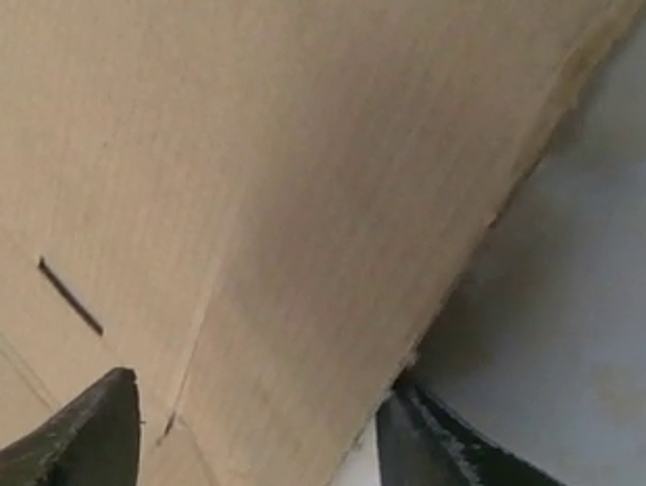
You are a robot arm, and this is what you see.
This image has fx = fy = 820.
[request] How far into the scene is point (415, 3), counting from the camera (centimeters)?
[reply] 12.0 cm.
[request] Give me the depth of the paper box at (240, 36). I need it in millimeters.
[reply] 145 mm.
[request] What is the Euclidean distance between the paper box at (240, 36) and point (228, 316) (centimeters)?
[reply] 6.2 cm.
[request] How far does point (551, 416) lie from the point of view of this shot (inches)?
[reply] 5.1 in.
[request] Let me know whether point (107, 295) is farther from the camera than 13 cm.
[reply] Yes.
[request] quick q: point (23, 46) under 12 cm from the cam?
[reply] No.
